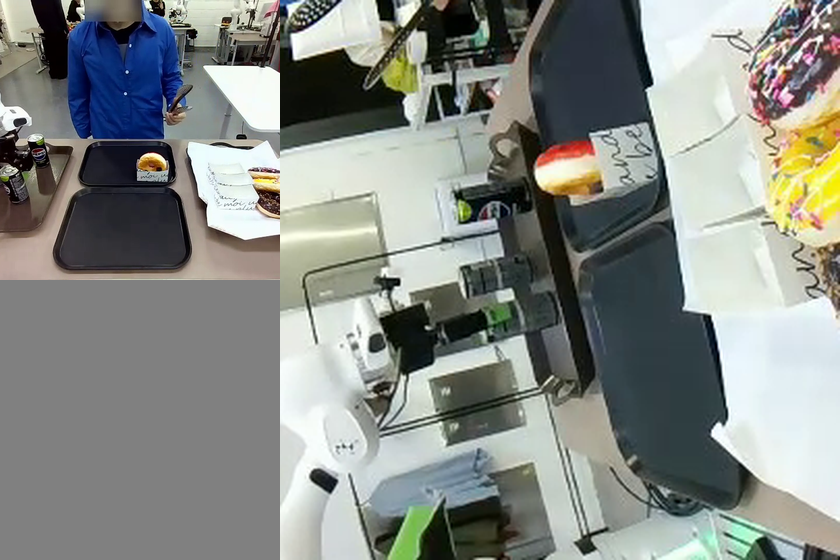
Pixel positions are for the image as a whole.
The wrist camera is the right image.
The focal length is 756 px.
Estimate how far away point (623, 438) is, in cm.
83.1
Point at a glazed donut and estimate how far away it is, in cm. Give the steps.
Pixel: (569, 166)
Edges: (562, 144), (573, 197)
Size in the image = sqrt((573 - 562)**2 + (197 - 144)**2) = 54 px
Actual size ~ 4.8 cm
Depth = focal length * actual size / size in the image = 756 * 4.8 / 54 = 67.2 cm
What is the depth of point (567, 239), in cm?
91.0
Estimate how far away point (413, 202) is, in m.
3.027
